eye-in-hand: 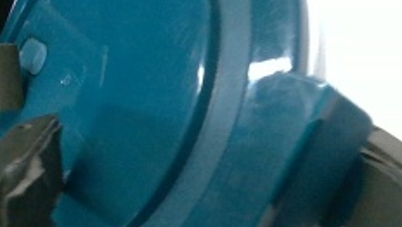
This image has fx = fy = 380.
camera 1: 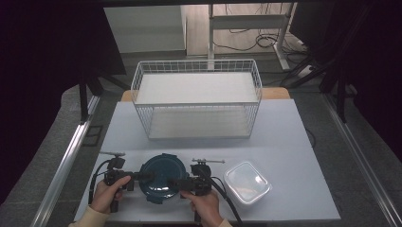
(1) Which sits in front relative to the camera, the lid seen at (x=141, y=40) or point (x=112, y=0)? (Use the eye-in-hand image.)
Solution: the lid seen at (x=141, y=40)
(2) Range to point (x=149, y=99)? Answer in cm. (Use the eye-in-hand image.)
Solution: about 7.9 centimetres
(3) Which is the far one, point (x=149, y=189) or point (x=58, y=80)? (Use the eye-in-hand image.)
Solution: point (x=58, y=80)
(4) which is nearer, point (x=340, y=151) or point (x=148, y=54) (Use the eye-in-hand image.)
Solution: point (x=340, y=151)
